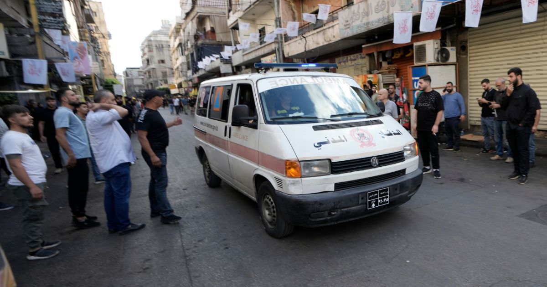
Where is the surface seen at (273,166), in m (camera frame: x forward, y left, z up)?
(3.60, 0.00, -0.27)

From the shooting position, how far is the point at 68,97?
4.62 m

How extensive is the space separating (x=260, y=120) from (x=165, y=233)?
2.06 m

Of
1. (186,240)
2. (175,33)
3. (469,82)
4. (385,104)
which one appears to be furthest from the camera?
(175,33)

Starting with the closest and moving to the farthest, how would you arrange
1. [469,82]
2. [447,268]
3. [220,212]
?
[447,268]
[220,212]
[469,82]

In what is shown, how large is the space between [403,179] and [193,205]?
339cm

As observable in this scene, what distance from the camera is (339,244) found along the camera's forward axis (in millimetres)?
3588

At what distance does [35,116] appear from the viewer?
27.0 ft

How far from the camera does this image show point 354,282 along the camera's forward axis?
113 inches

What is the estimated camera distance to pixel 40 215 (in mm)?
3736

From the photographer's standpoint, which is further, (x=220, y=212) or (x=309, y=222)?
(x=220, y=212)

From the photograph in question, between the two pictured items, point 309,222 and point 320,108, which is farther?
point 320,108

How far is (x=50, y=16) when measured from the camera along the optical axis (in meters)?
14.3

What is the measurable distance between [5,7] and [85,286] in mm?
12915

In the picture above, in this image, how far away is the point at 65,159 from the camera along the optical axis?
6.29 m

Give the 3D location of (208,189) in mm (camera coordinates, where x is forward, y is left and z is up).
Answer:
(6195, 1298, -916)

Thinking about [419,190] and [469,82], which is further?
[469,82]

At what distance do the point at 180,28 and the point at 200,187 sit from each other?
52293 mm

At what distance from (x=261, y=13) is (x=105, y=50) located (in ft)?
128

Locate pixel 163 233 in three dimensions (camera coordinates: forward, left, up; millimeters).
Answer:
(4277, 1513, -1248)

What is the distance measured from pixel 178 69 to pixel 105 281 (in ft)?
194

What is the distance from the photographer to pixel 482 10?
30.7 feet

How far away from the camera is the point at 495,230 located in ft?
12.2
